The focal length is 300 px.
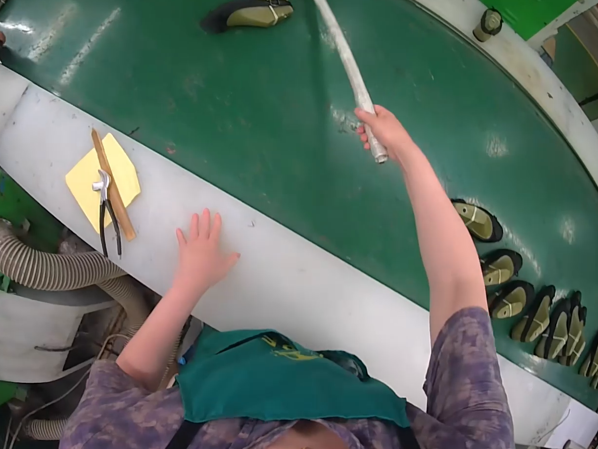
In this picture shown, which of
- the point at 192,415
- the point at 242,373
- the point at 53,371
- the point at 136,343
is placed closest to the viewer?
the point at 192,415

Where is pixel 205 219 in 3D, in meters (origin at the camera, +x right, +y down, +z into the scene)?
(-0.179, -0.010, 0.558)

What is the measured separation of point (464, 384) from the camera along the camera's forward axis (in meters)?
0.225

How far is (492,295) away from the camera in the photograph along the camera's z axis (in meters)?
0.670

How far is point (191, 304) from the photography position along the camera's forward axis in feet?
1.395

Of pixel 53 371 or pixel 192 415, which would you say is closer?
pixel 192 415

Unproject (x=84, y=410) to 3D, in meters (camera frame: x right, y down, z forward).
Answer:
(-0.187, 0.172, 0.179)

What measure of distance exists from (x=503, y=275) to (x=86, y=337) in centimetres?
153.3

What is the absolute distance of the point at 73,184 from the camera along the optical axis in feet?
1.690

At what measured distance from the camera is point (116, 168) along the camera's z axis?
0.536m

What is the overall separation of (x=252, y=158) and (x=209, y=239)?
8.42 inches

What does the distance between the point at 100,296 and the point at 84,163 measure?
65.4 centimetres

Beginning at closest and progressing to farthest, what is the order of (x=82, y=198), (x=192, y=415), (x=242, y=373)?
(x=192, y=415)
(x=242, y=373)
(x=82, y=198)

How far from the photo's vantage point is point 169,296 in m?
0.420

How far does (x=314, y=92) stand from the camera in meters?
0.659

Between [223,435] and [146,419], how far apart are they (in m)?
0.067

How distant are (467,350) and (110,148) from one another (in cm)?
70.7

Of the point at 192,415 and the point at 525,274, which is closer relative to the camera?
the point at 192,415

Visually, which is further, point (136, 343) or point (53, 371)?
point (53, 371)

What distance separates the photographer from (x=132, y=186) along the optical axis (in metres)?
0.540

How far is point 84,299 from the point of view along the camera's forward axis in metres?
0.859

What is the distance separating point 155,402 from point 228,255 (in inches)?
12.86

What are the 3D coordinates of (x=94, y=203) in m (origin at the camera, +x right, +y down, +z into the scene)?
(-0.420, -0.043, 0.516)
